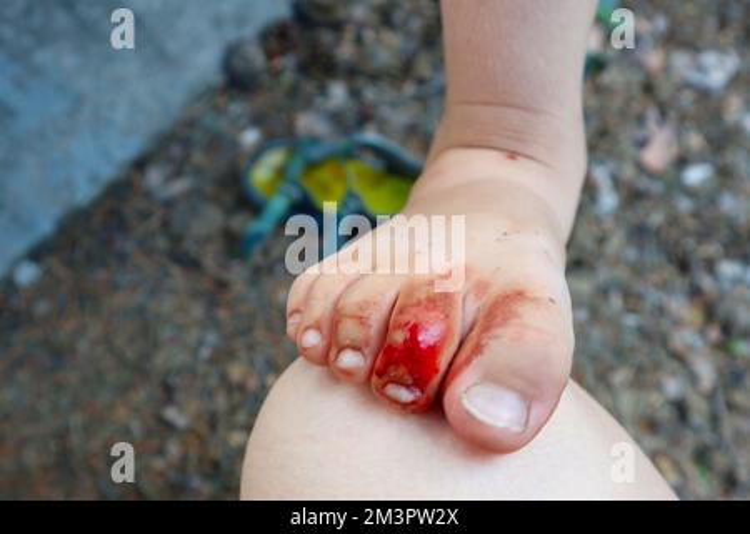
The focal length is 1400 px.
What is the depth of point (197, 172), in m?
0.76
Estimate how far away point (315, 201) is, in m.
0.73
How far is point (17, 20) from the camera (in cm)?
67.8
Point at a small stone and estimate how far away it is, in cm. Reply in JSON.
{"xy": [705, 69], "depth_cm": 82.1}
